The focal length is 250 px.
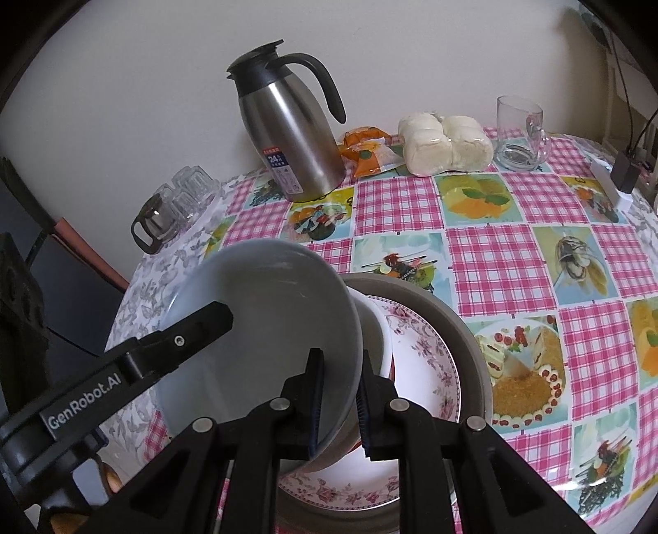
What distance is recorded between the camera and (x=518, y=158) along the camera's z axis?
0.292 m

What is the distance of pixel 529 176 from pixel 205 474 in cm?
49.5

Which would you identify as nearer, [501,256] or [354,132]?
[501,256]

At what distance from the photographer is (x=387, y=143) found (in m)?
0.388

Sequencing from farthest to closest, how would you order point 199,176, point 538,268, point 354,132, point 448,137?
point 199,176 → point 354,132 → point 448,137 → point 538,268

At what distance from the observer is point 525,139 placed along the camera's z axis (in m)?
0.254

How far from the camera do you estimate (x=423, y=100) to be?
1.292 ft

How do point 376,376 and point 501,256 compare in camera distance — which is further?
point 501,256

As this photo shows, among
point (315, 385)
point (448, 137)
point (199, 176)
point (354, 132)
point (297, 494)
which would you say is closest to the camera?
point (315, 385)

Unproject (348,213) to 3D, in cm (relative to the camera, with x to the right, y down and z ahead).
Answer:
(2.4, -11.5, 37.0)

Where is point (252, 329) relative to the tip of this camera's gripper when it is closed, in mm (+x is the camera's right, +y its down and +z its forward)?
(-49, -13, 15)

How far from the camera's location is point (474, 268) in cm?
25.7

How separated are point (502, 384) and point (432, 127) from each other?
0.368 m

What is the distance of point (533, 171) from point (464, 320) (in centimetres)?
31.9

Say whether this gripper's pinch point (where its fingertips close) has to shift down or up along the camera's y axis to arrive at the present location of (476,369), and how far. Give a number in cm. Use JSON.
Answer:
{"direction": "down", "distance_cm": 2.1}

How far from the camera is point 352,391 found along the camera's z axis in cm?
9.2

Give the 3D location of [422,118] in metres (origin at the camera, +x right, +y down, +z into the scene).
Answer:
(0.150, -0.288, 0.334)

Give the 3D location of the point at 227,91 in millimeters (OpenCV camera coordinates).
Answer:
(-239, -449, 403)

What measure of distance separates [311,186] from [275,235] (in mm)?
103

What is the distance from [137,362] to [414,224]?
327mm

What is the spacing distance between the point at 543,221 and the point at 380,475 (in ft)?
1.171

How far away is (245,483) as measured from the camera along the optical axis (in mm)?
43

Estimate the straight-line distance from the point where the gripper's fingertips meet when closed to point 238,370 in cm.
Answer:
6.1

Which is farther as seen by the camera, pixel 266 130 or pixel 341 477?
pixel 266 130

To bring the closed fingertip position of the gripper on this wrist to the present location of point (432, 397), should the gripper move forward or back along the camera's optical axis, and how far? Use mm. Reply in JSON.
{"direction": "forward", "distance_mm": 46}

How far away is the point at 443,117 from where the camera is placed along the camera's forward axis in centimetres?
33.4

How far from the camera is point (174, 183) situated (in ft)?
1.815
